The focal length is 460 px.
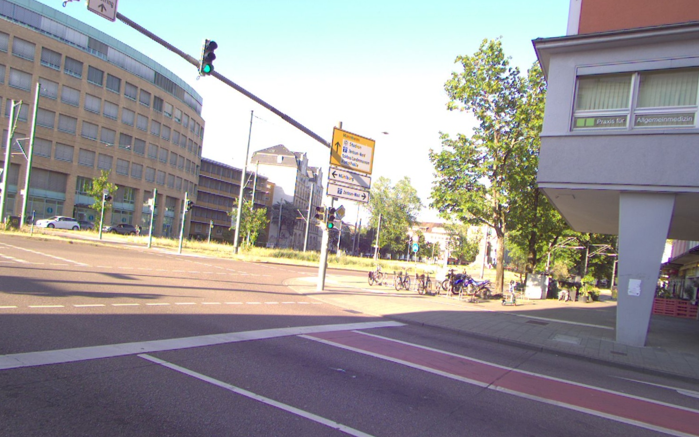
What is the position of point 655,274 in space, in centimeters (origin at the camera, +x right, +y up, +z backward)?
(817, -143, -1229)

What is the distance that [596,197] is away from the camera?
1415 centimetres

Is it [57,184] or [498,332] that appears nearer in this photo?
[498,332]

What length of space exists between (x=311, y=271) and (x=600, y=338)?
18917mm

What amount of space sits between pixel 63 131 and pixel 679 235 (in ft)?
215

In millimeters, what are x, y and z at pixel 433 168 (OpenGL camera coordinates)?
(5089, 2870, -28280)

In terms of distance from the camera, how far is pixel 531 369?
827 cm

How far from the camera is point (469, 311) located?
664 inches

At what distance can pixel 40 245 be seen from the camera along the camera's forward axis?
64.7 feet

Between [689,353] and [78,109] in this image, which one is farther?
[78,109]

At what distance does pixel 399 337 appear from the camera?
9.67 m

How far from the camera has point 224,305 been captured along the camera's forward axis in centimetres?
1055

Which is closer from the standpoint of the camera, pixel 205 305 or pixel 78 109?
pixel 205 305

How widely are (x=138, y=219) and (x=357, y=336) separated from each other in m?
69.8

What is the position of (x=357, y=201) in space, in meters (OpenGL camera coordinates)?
(0.30, 0.62, -18.17)

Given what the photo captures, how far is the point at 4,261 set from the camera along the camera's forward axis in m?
12.5

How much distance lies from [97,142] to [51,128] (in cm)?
583

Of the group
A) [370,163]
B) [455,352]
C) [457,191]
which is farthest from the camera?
[457,191]

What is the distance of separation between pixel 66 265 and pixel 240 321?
812cm

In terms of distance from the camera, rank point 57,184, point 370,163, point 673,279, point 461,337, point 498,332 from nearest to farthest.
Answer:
point 461,337 → point 498,332 → point 370,163 → point 673,279 → point 57,184

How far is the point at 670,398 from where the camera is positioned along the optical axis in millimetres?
7360

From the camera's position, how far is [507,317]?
1641 centimetres

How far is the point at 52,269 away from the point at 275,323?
7.51 meters
